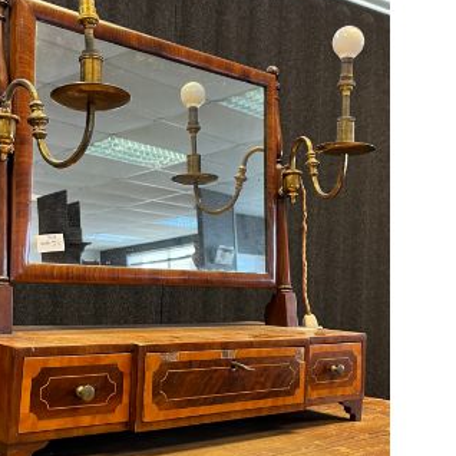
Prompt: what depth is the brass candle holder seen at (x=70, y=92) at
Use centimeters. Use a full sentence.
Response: In this image, the depth of the brass candle holder seen at (x=70, y=92) is roughly 114.2 cm.

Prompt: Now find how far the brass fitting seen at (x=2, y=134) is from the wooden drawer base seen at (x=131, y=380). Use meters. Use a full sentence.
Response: The Euclidean distance from the wooden drawer base seen at (x=131, y=380) to the brass fitting seen at (x=2, y=134) measures 0.320 m.

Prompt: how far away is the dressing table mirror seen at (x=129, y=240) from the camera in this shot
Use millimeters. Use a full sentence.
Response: The depth of the dressing table mirror seen at (x=129, y=240) is 1364 mm.

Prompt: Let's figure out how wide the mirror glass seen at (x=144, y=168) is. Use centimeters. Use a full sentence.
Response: Measured across, the mirror glass seen at (x=144, y=168) comes to 39.3 cm.

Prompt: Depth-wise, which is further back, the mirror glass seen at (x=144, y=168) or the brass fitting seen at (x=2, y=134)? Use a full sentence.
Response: Out of the mirror glass seen at (x=144, y=168) and the brass fitting seen at (x=2, y=134), the one further from the camera is the mirror glass.

